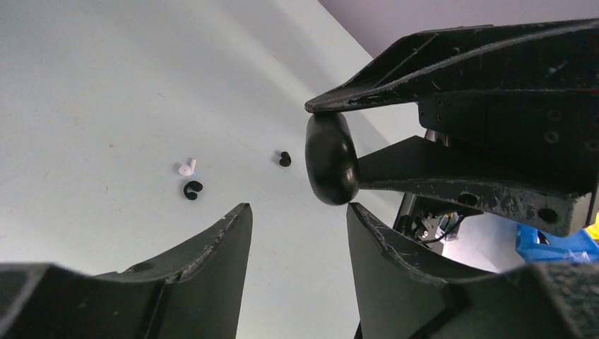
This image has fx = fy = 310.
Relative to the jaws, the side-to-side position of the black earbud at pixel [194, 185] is 14.7 centimetres to the left.
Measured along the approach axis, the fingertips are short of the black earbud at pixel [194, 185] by 17.4 centimetres.
